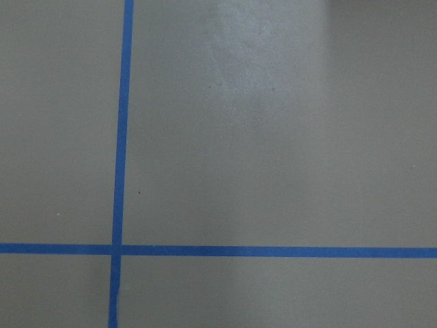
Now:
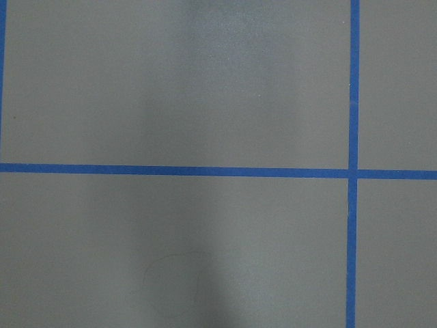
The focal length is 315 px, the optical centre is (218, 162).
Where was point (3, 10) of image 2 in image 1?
[125, 75]
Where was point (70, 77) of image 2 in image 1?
[200, 147]
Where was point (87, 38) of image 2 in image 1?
[219, 104]
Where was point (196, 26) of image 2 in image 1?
[338, 90]
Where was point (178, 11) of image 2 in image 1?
[317, 75]
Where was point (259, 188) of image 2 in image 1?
[417, 270]
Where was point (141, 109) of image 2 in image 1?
[280, 182]
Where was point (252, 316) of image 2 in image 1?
out of view
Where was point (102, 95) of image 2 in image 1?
[236, 166]
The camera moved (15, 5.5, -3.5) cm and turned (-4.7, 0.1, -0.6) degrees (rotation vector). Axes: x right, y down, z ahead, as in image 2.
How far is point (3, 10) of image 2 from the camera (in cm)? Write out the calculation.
Match in image 1: (125, 75)
Lens distortion: small
With the camera's turn undone = (125, 75) rotated by (4.7, -0.1, 0.6) degrees = (123, 45)
Parallax in x = 123 - 3 = 120 px
Pixels from centre = 123 - 218 = -95 px
Depth = (focal length · move right - pixels from centre · move ahead) / parallax = (315 · 15 - (-95) · (-3.5)) / 120 = (4725 - 332.5) / 120 = 4392.5 / 120 = 36.6 cm
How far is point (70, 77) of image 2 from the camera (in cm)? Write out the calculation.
Match in image 1: (200, 147)
Lens distortion: small
With the camera's turn undone = (200, 147) rotated by (4.7, -0.1, 0.6) degrees = (200, 121)
Parallax in x = 200 - 70 = 130 px
Pixels from centre = 200 - 218 = -18 px
Depth = (focal length · move right - pixels from centre · move ahead) / parallax = (315 · 15 - (-18) · (-3.5)) / 130 = (4725 - 63) / 130 = 4662 / 130 = 35.9 cm
